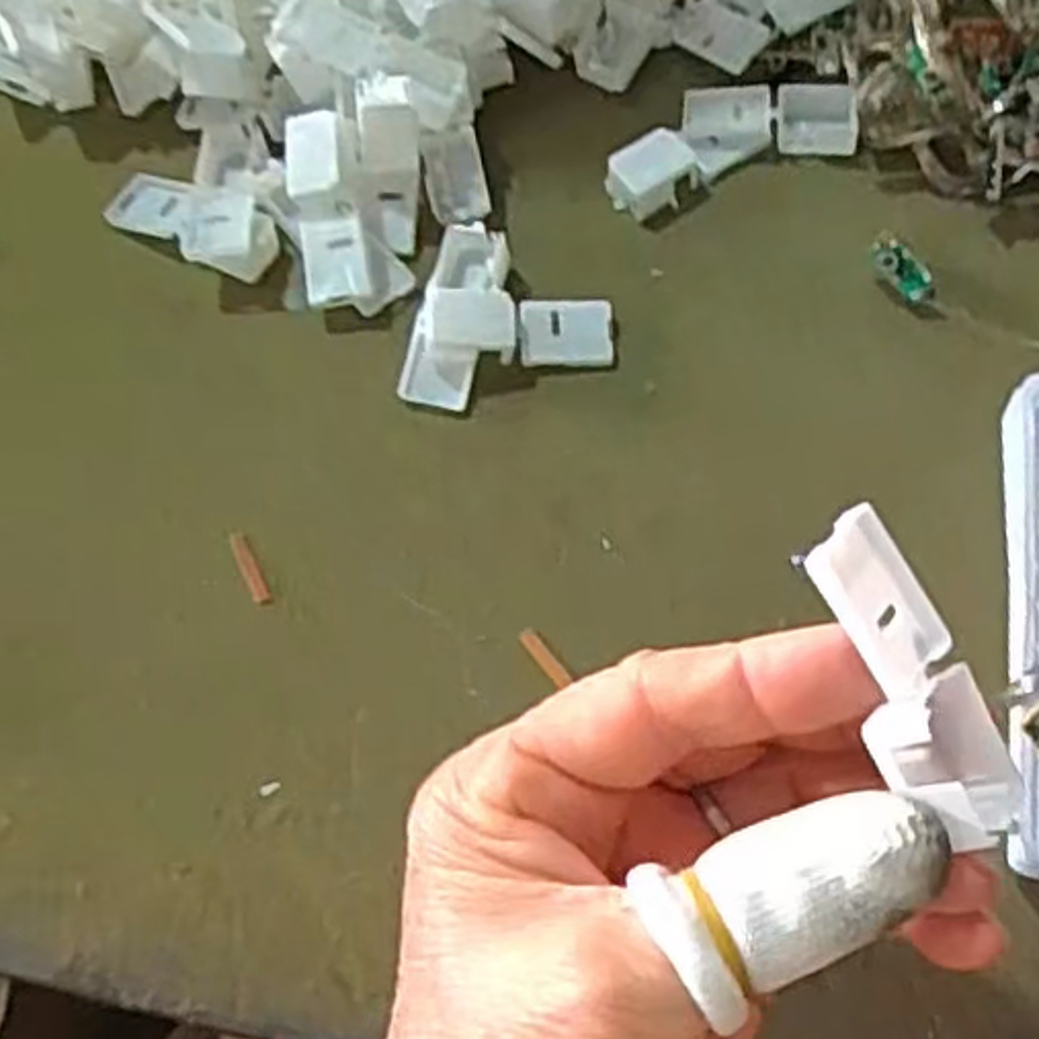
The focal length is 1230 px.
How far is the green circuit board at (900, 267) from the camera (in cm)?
36.4
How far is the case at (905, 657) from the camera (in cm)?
19.1
